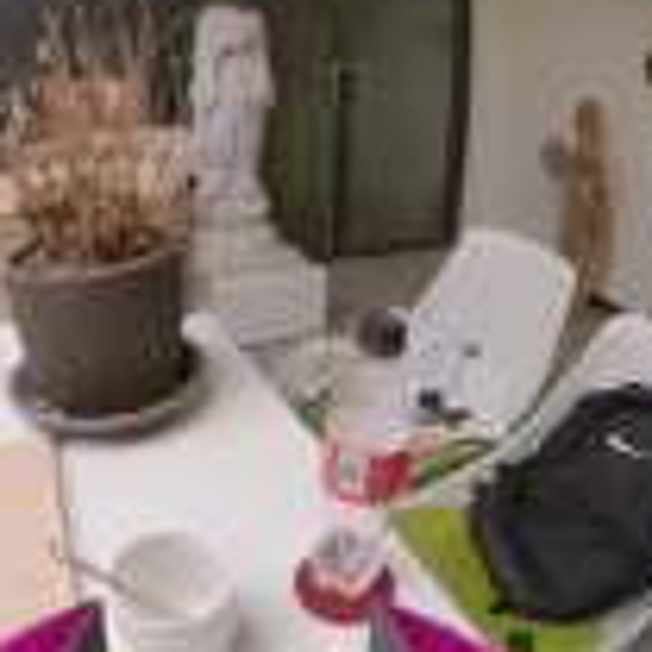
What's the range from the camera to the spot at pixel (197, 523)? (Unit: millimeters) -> 494 millimeters from the camera.
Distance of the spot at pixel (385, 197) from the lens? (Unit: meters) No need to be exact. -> Somewhere near 3.72 meters.
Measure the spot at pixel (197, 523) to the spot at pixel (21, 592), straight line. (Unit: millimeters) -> Estimated: 183 millimeters.
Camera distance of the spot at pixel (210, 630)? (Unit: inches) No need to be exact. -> Its depth is about 12 inches.
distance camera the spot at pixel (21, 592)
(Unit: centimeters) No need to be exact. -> Somewhere near 38 centimeters.
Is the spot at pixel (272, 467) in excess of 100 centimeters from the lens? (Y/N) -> N
